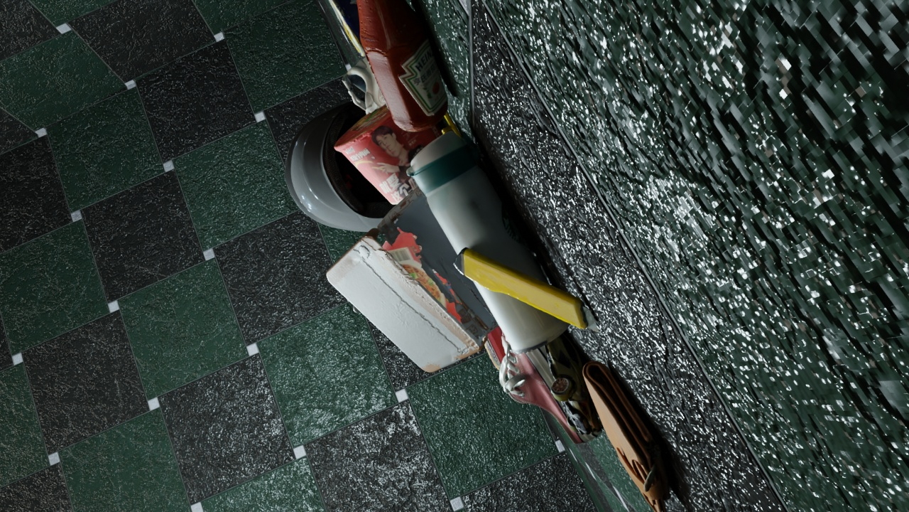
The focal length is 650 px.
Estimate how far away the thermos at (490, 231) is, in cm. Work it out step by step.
Edge pixels: (428, 143), (545, 343)
Actual span across the view ≈ 23.0 cm
Span in pixels = √((545 - 428)² + (343 - 143)²) = 232 px
Depth = focal length × actual span / span in pixels = 650 × 23.0 / 232 = 64.4 cm
